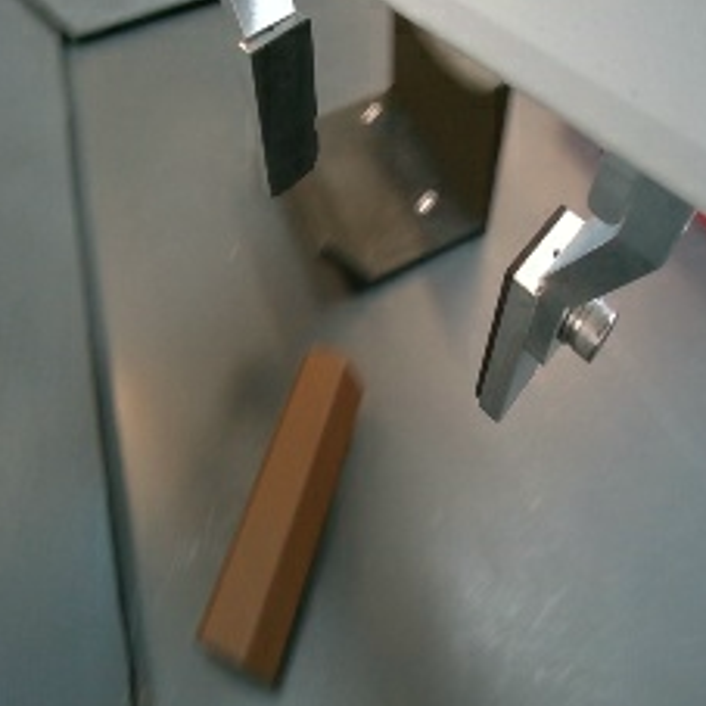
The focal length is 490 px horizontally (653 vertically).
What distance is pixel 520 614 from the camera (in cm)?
19.2

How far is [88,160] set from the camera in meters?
0.339

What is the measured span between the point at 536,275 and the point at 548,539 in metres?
0.130

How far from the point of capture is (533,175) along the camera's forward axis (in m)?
0.309

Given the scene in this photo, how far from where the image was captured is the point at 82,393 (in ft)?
0.763

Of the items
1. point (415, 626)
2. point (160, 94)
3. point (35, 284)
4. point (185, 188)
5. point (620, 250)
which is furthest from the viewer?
point (160, 94)

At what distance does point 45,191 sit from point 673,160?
0.328 metres

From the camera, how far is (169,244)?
0.298 metres

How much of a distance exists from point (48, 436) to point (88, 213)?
147 mm

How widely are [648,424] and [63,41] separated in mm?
480

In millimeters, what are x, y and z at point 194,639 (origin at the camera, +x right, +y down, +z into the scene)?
(-64, 87, 195)

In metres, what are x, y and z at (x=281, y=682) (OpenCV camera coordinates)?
(-0.028, 0.095, 0.186)

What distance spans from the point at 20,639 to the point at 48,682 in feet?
0.048

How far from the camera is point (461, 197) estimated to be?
0.955ft

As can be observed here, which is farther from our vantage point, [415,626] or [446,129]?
[446,129]

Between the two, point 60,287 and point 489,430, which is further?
point 60,287

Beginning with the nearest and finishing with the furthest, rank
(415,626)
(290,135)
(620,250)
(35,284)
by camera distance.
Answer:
1. (620,250)
2. (290,135)
3. (415,626)
4. (35,284)

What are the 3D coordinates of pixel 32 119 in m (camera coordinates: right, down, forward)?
(-0.211, -0.116, 0.322)

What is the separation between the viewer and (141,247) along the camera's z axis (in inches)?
11.70

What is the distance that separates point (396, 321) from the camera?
26.2 cm

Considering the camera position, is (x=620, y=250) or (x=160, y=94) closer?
(x=620, y=250)

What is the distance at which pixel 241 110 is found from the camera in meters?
0.356

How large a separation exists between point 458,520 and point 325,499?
0.059 meters
